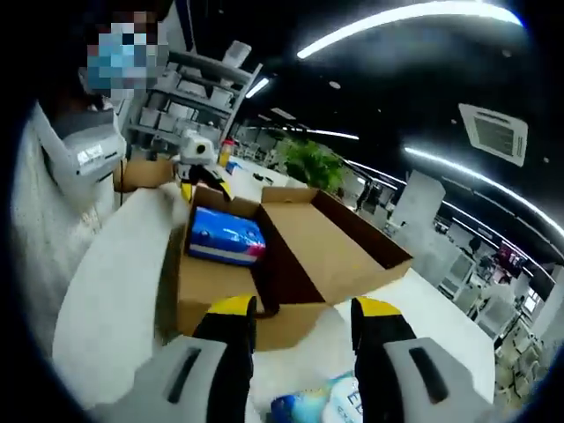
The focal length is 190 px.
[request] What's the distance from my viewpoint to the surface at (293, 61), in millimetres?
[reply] 2453 millimetres
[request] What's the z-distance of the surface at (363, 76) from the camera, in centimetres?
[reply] 209.0 centimetres
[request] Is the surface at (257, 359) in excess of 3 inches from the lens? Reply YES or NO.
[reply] YES
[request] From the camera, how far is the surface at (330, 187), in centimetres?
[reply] 89.0 centimetres
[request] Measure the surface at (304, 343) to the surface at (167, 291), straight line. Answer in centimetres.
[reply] 20.8 centimetres
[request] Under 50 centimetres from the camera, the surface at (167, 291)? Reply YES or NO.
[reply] YES
